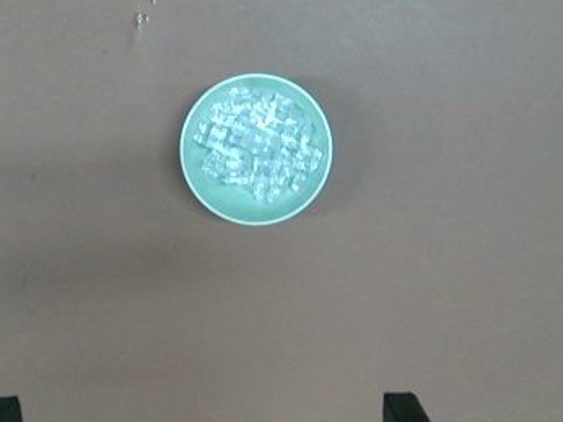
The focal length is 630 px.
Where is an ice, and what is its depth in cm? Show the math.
Position in the image: (257, 147)
Edge pixels: (208, 117), (314, 170)
Apparent span = √((314 - 208)² + (170 - 117)²) = 119 px
True span ≈ 11.0 cm
Depth = focal length × true span / apparent span = 630 × 11.0 / 119 = 58.2 cm
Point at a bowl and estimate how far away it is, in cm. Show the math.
Position in the image: (200, 183)
Edge pixels: (179, 149), (332, 149)
Apparent span = 332 - 179 = 153 px
True span ≈ 14.0 cm
Depth = focal length × true span / apparent span = 630 × 14.0 / 153 = 57.6 cm
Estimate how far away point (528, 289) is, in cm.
63.0
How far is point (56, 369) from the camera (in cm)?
65.0
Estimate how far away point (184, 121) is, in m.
0.604
